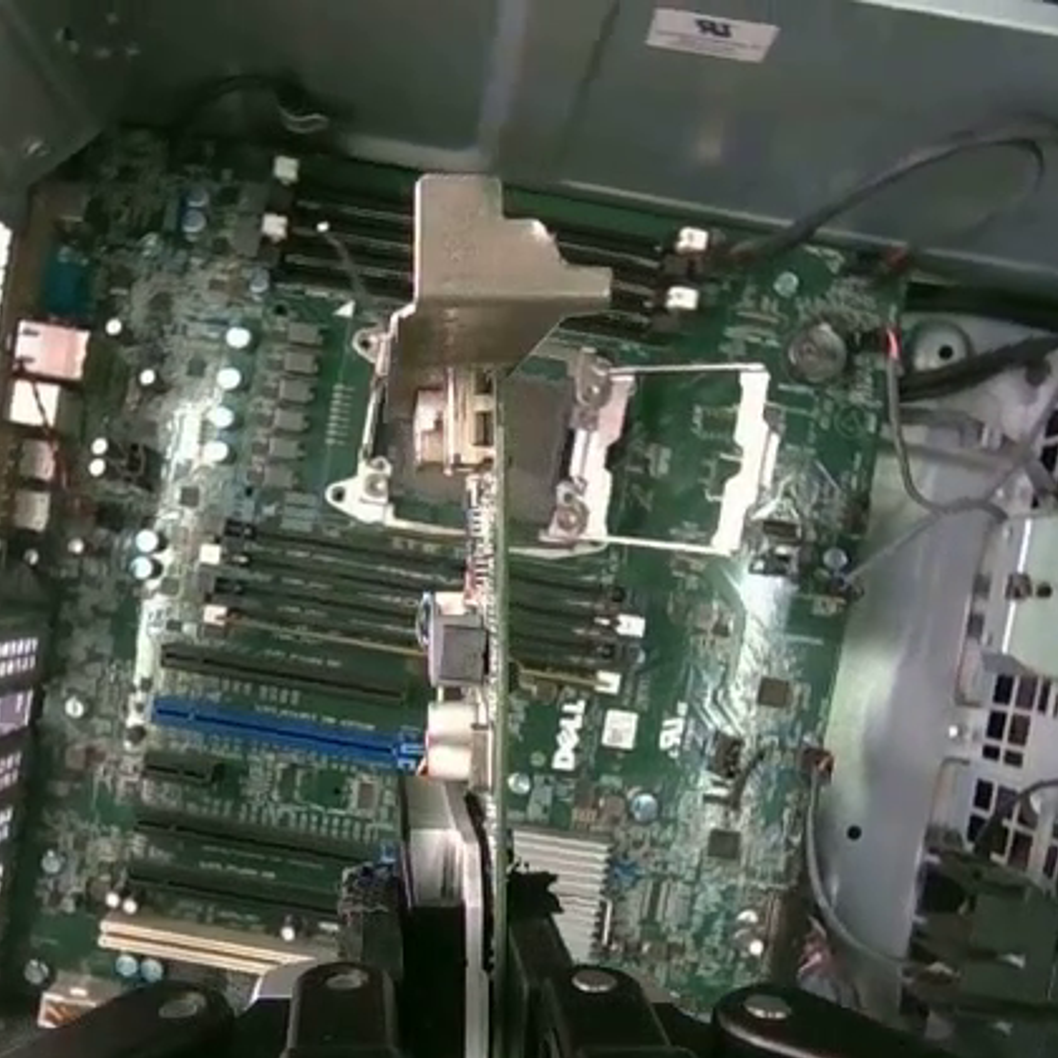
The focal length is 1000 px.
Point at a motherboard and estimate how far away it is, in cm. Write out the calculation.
Location: (250, 542)
Edge pixels: (32, 567), (832, 680)
Apparent size = √((832 − 32)² + (680 − 567)²) = 808 px
Real size ≈ 29.2 cm
Depth = focal length × real size ÷ apparent size = 1000 × 29.2 ÷ 808 = 36.1 cm
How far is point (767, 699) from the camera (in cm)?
35.6
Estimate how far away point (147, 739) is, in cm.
36.1
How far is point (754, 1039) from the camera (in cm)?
9.7
